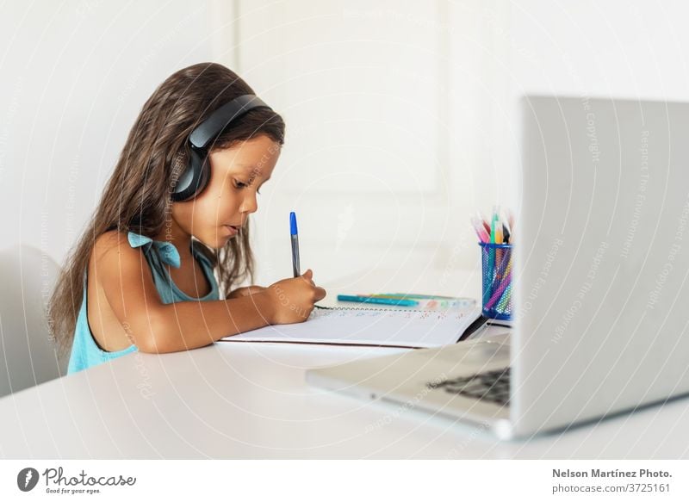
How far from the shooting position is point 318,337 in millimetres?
795

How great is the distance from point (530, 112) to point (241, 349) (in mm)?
445

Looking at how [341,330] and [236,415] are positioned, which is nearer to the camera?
[236,415]

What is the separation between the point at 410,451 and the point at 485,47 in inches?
104

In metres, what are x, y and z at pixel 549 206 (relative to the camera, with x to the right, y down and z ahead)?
(0.12, -0.03, 0.43)

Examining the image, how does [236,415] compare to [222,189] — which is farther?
[222,189]

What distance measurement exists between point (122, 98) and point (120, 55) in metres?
0.16

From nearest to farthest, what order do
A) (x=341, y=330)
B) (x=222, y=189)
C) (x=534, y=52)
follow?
(x=341, y=330) < (x=222, y=189) < (x=534, y=52)

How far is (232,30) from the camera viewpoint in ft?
9.68

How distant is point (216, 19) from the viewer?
288cm

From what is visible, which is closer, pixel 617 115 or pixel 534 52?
pixel 617 115

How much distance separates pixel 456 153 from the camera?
300cm

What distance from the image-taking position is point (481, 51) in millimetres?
2889

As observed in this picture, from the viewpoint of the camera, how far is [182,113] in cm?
112

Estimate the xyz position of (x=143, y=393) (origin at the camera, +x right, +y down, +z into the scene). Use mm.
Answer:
(-157, 111, 578)

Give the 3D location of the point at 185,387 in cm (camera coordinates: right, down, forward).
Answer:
(-13, 11, 60)

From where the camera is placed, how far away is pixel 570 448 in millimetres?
447

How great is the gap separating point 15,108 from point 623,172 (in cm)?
199

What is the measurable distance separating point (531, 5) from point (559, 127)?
2.73 metres

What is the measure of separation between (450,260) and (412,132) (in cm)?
59

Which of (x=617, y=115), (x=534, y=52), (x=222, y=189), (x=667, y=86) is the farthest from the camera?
(x=534, y=52)

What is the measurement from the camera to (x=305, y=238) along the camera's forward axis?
3184mm

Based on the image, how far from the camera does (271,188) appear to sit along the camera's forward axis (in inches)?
127
